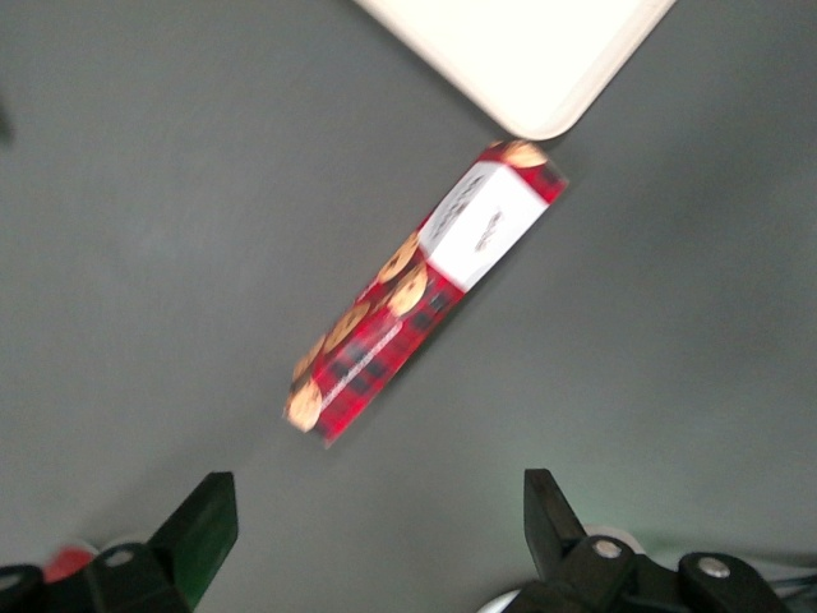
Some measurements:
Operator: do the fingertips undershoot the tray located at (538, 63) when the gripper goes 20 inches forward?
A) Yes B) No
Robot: B
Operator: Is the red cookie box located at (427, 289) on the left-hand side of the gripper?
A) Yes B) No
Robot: B
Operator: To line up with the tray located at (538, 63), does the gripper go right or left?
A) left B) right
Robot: B
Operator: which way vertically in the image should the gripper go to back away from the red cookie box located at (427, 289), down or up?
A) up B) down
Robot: B
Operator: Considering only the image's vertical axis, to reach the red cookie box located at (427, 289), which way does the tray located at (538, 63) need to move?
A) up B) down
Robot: B
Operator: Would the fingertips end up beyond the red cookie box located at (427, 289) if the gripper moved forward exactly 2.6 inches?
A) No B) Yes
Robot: A
